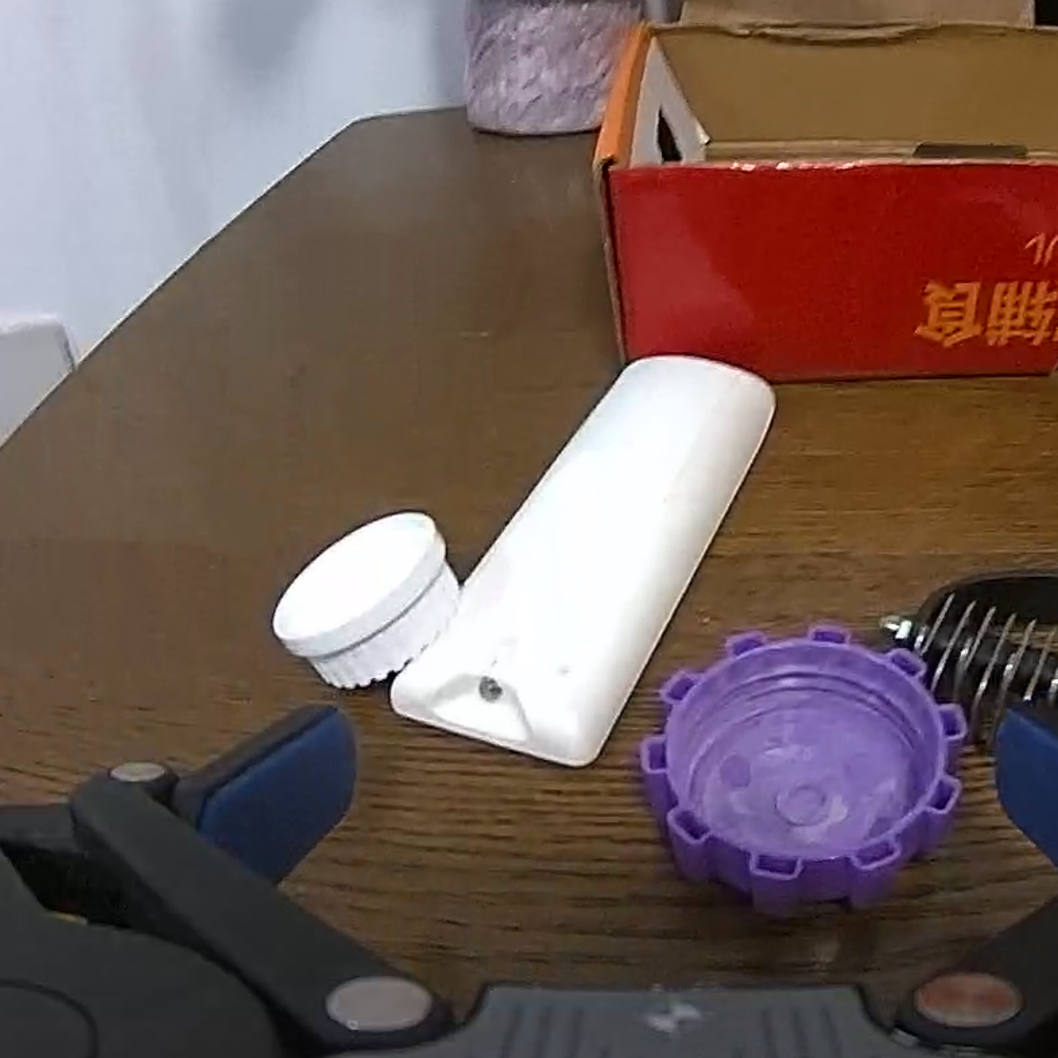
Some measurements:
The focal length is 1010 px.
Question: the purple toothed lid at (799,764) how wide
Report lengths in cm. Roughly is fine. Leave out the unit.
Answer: 5

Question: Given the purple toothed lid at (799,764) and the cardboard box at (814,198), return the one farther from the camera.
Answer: cardboard box

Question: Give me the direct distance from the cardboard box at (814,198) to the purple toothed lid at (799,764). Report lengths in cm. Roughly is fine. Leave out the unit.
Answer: 16

